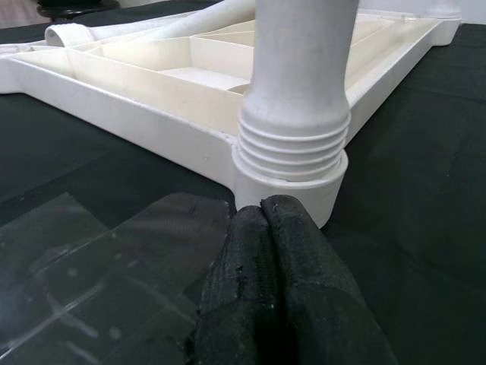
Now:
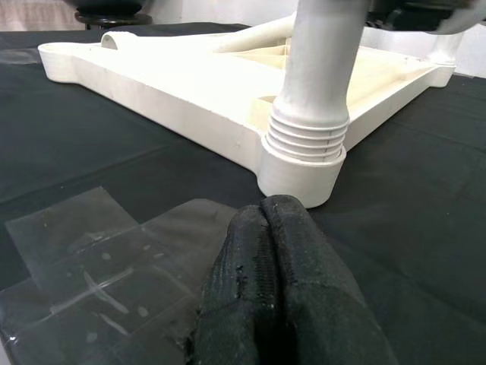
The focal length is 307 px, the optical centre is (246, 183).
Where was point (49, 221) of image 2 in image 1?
[8, 240]
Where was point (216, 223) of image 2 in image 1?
[194, 219]
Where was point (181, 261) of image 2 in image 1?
[157, 267]
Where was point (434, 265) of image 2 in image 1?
[439, 236]
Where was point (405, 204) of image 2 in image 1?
[401, 172]
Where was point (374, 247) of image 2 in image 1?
[372, 224]
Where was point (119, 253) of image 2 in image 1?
[87, 267]
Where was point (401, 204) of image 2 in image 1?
[397, 171]
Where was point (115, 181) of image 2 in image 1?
[82, 184]
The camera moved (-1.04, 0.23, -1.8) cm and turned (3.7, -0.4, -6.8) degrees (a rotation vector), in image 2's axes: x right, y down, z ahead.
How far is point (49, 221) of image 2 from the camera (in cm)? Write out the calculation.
Match in image 1: (8, 240)
Lens distortion: small
With the camera's turn undone = (8, 240) rotated by (-3.7, 0.4, 6.8) degrees = (3, 232)
Shift in x = 3 - 49 = -46 px
Pixels from centre = 3 - 246 = -243 px
Depth = (focal length * move right - pixels from centre * move ahead) / shift = (307 * (-1.04) - (-243) * (-1.8)) / (-46) = (-319.28 - 437.4) / (-46) = -756.68 / (-46) = 16.4 cm
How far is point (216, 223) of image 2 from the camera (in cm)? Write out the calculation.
Match in image 1: (194, 219)
Lens distortion: small
With the camera's turn undone = (194, 219) rotated by (-3.7, 0.4, 6.8) degrees = (191, 233)
Shift in x = 191 - 216 = -25 px
Pixels from centre = 191 - 246 = -55 px
Depth = (focal length * move right - pixels from centre * move ahead) / shift = (307 * (-1.04) - (-55) * (-1.8)) / (-25) = (-319.28 - 99) / (-25) = -418.28 / (-25) = 16.7 cm
